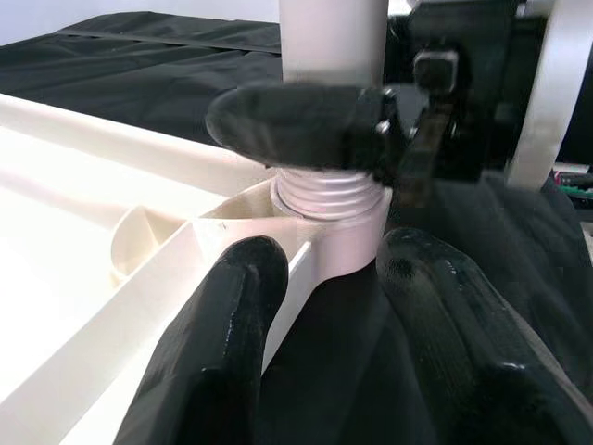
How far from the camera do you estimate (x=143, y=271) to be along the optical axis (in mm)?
131

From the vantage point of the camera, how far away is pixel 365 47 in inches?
4.46

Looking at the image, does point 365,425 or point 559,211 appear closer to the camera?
point 365,425

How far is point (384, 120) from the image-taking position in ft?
0.319

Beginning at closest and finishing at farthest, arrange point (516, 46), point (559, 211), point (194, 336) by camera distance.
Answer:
point (194, 336)
point (516, 46)
point (559, 211)

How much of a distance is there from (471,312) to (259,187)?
113 mm

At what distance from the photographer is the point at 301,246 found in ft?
0.483

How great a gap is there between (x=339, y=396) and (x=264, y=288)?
0.244 feet

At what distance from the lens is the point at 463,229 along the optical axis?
7.66 inches

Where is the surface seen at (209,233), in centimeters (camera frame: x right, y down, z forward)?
(-3.7, 0.5, 15.3)

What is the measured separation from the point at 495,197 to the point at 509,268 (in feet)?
0.173

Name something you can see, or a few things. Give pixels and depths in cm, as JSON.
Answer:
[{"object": "corner socket", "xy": [338, 218], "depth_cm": 14.6}, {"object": "threaded collar", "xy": [324, 190], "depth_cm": 13.9}]

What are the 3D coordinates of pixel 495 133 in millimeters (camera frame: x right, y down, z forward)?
(52, -24, 100)

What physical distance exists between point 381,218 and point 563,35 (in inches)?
3.46

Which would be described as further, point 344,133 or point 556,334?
point 556,334

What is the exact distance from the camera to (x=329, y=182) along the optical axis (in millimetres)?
137

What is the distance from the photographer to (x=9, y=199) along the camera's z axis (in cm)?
22.1

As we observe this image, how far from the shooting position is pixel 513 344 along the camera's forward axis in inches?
2.28
